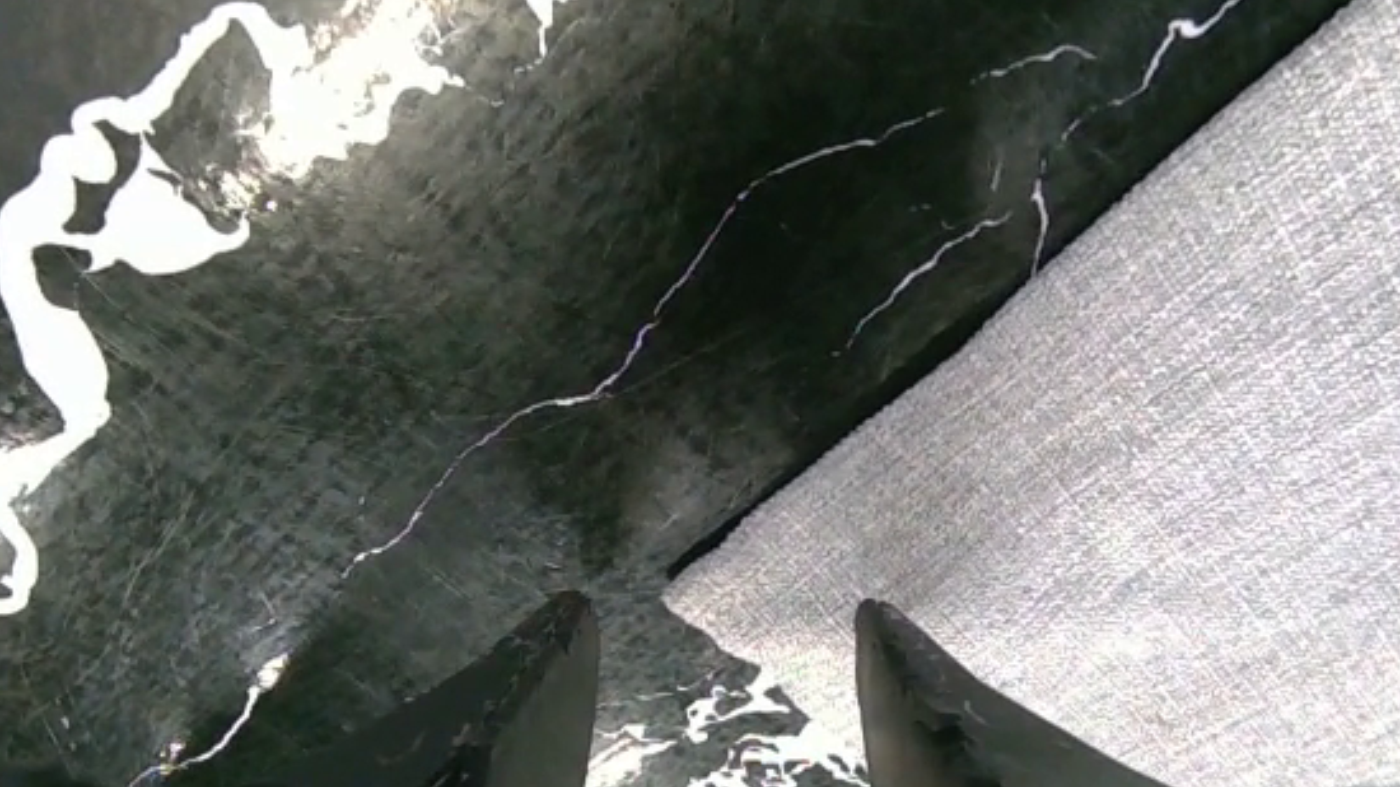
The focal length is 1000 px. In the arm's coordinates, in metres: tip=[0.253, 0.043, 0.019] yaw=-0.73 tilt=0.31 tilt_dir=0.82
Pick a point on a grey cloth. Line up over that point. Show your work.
Grey cloth: pixel (1218, 505)
Where the gripper would land: (732, 575)
Offset right in the image ≈ 0.075 m
Offset up in the image ≈ 0.016 m
Image right, in the arm's axes = (cos(yaw), sin(yaw)) = (cos(-0.73), sin(-0.73)) = (0.745, -0.667)
Image up, in the arm's axes = (-sin(yaw), cos(yaw)) = (0.667, 0.745)
Move = offset right × image right + offset up × image up = 0.075 × (0.745, -0.667) + 0.016 × (0.667, 0.745) = (0.067, -0.038) m
Goal = tip + move = (0.253, 0.043) + (0.067, -0.038) = (0.320, 0.005) m
Length of the move = √(0.067² + (-0.038)²) = 0.077 m
Lined up already (within 0.02 m)? 0.077 ≥ 0.02, so no
